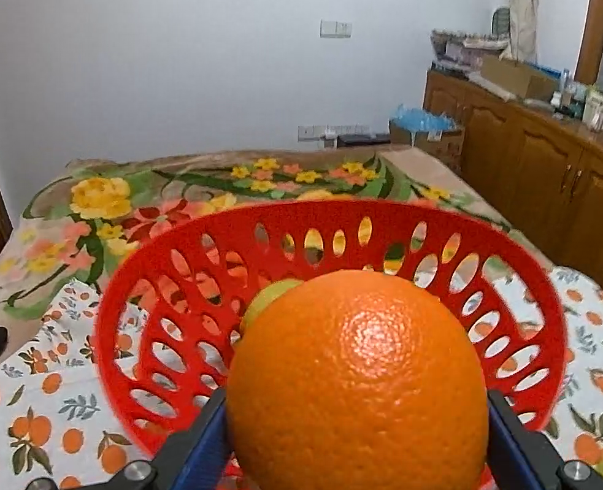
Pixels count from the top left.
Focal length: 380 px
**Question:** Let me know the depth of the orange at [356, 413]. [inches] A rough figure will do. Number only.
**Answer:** 3

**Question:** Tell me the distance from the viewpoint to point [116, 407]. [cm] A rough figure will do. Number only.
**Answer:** 13

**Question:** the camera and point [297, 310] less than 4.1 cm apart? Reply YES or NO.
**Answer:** NO

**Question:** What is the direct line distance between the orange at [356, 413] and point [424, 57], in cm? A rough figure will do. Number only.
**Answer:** 232

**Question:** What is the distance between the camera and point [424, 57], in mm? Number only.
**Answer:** 1960

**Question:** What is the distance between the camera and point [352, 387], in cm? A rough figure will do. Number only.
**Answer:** 7

